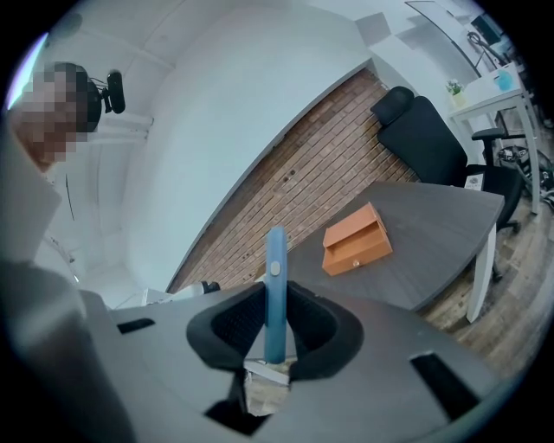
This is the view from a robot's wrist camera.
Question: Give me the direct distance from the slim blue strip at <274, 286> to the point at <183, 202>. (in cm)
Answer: Approximately 129.5 centimeters.

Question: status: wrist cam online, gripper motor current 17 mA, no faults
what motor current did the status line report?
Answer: 17 mA

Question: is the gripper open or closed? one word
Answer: Closed

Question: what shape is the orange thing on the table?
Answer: It's a rectangular box with an open compartment.

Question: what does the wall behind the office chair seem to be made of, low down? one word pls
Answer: Brick

